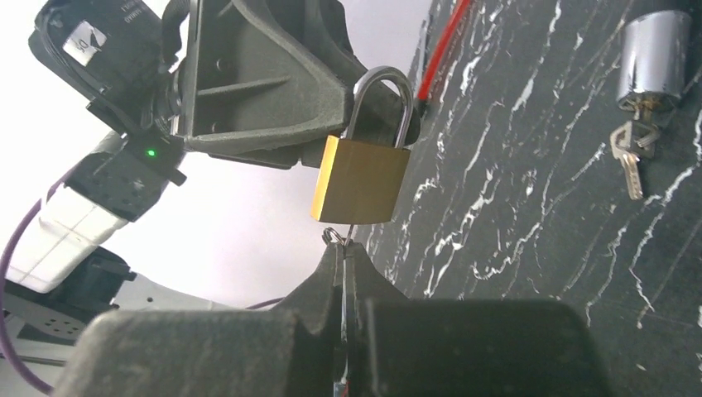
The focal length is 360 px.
I'd like the distance from the camera to the point at 486,190. Tell me briefly.
Answer:
The depth is 12.1 inches.
I'd like the distance from the camera to the point at 294,19. Tell me briefly.
Answer:
The depth is 7.5 inches.
I'd like the distance from the camera to the point at 231,246. Tell me briefly.
Answer:
The depth is 31.7 inches.
